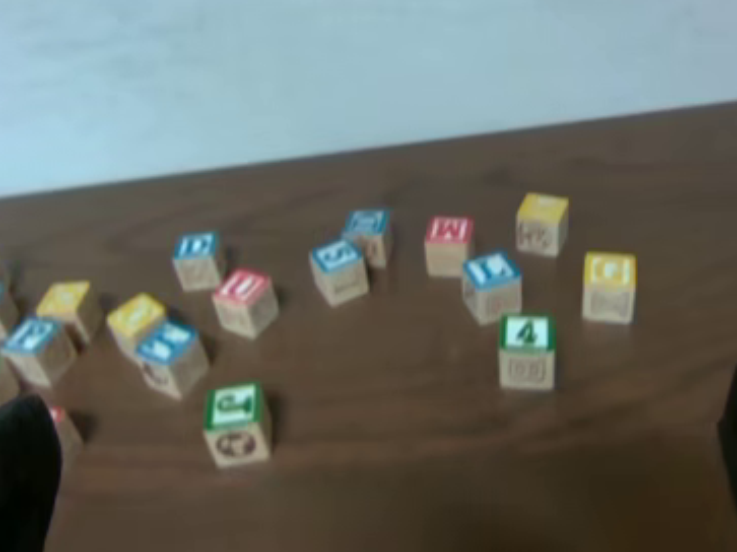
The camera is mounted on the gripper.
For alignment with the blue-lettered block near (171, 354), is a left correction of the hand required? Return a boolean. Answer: true
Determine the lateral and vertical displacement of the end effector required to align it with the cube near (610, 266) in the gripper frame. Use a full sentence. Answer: Aligning the claw with the cube near (610, 266) in the tool frame takes 14.7 cm right and 13.7 cm down.
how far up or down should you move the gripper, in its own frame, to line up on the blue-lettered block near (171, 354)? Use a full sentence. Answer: The up/down move of the end effector in its own frame that lines it up with the blue-lettered block near (171, 354) is 17.8 cm down.
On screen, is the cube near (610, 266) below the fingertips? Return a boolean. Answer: False.
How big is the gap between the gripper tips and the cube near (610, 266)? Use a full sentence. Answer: The cube near (610, 266) lies roughly 34.9 cm from the fingertips.
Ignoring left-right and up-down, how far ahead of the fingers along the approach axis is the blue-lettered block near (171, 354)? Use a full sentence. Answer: The axial distance from the jaws to the blue-lettered block near (171, 354) is 25.0 cm.
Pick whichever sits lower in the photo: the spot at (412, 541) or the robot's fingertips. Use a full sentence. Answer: The spot at (412, 541) is lower in the photo.
